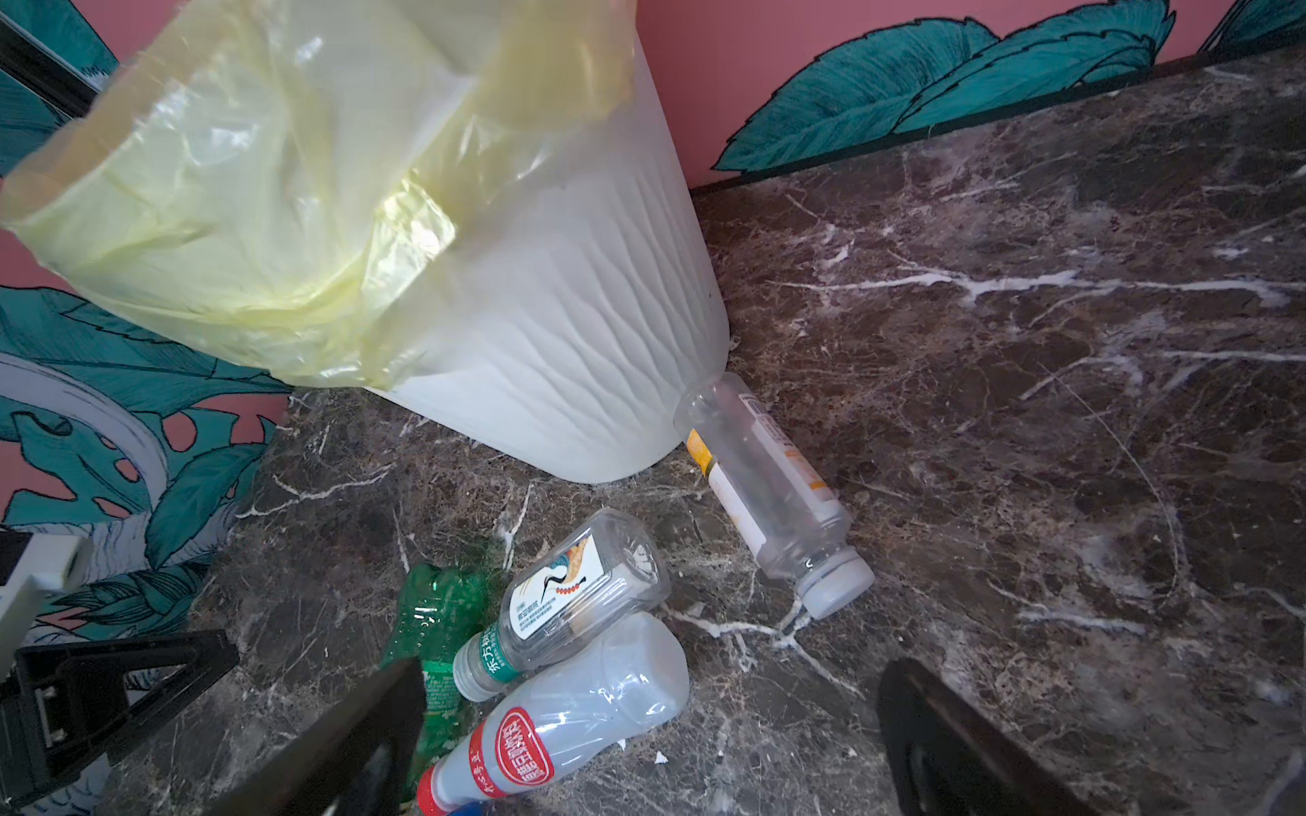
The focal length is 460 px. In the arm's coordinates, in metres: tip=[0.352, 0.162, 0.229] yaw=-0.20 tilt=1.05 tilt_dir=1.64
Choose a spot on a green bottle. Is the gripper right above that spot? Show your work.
Green bottle: at (446, 607)
Going straight down, the gripper lands at: (801, 698)
Gap right in the image ≈ -0.239 m
Gap up in the image ≈ 0.058 m
Image right, in the arm's axes = (cos(yaw), sin(yaw)) = (cos(-0.20), sin(-0.20)) = (0.980, -0.199)
Image up, in the arm's axes = (-sin(yaw), cos(yaw)) = (0.199, 0.980)
Move = gap right × image right + gap up × image up = -0.239 × (0.980, -0.199) + 0.058 × (0.199, 0.980) = (-0.223, 0.104) m
Target = tip + move = (0.352, 0.162) + (-0.223, 0.104) = (0.129, 0.266) m
Distance to move = √((-0.223)² + 0.104²) = 0.246 m
Lined up (within 0.02 m)? 0.246 ≥ 0.02, so no
